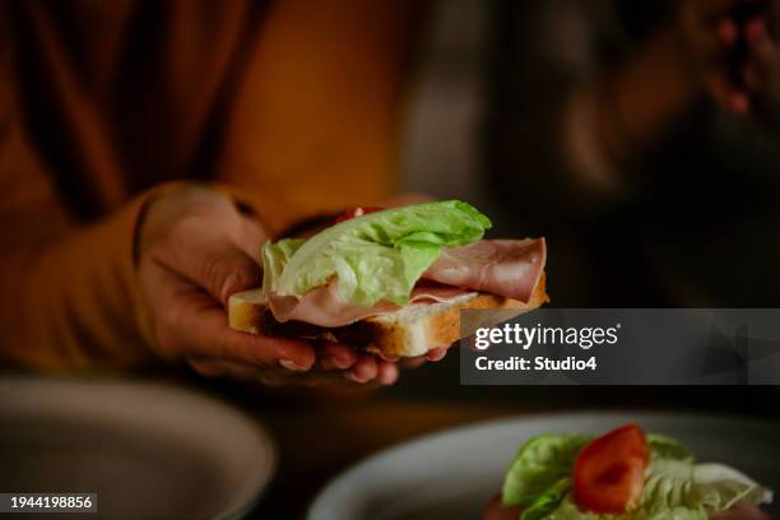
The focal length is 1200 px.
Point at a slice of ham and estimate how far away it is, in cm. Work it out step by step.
Position in the image: (433, 284)
Edge pixels: (275, 317), (543, 259)
Size in pixels = √((543 − 275)² + (317 − 259)²) = 274 px
True size ≈ 11.0 cm
Distance = focal length × true size ÷ size in pixels = 1200 × 11.0 ÷ 274 = 48.2 cm
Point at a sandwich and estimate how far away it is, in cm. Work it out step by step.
Position in the image: (391, 279)
Edge pixels: (228, 302), (544, 259)
Size in pixels = √((544 − 228)² + (302 − 259)²) = 319 px
True size ≈ 12.4 cm
Distance = focal length × true size ÷ size in pixels = 1200 × 12.4 ÷ 319 = 46.6 cm
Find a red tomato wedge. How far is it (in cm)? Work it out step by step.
Position in the image: (612, 470)
Edge pixels: (589, 510), (637, 426)
Size in pixels = √((637 − 589)² + (510 − 426)²) = 97 px
True size ≈ 3.9 cm
Distance = focal length × true size ÷ size in pixels = 1200 × 3.9 ÷ 97 = 48.2 cm
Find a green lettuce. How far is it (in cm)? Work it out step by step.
Position in the image: (372, 251)
Edge pixels: (263, 279), (490, 221)
Size in pixels = √((490 − 263)² + (279 − 221)²) = 234 px
True size ≈ 9.0 cm
Distance = focal length × true size ÷ size in pixels = 1200 × 9.0 ÷ 234 = 46.2 cm
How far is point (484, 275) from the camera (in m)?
0.484
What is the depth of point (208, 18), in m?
0.670
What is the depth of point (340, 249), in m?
0.458
